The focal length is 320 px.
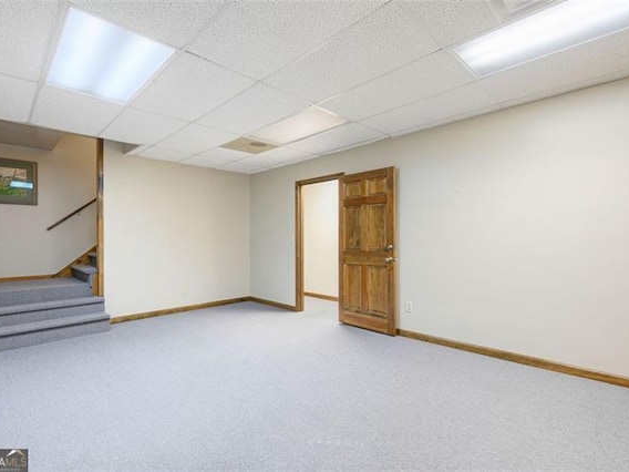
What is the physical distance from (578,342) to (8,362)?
5.19 m

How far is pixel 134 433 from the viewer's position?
6.39 ft

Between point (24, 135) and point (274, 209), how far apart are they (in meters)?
3.71

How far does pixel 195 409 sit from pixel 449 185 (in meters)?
3.19

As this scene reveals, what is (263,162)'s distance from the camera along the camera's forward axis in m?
5.16

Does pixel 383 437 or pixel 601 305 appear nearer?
pixel 383 437

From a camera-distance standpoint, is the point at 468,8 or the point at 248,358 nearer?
the point at 468,8

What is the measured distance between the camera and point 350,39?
201 cm

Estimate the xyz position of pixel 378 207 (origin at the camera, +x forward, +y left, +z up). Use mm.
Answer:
(4104, -816, 363)

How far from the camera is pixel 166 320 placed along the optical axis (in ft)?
15.2

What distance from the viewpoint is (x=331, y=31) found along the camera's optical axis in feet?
6.34

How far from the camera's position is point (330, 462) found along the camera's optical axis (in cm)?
169

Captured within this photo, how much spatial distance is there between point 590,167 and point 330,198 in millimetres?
4315

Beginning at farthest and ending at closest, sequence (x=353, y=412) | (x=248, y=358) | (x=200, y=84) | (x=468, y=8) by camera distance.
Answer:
1. (x=248, y=358)
2. (x=200, y=84)
3. (x=353, y=412)
4. (x=468, y=8)

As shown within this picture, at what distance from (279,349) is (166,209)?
10.0 feet

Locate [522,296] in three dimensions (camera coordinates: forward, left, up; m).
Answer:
(3.03, -1.96, -0.57)

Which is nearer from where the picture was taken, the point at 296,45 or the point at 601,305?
the point at 296,45

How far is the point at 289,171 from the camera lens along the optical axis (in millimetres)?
5381

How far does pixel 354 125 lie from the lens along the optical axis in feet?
11.6

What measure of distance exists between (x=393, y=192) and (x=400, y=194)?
0.31ft

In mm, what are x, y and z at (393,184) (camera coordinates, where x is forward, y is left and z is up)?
(3915, -968, 630)

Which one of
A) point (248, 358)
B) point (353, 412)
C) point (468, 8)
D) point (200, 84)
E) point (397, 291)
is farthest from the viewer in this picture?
point (397, 291)

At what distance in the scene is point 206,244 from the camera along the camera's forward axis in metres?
5.57
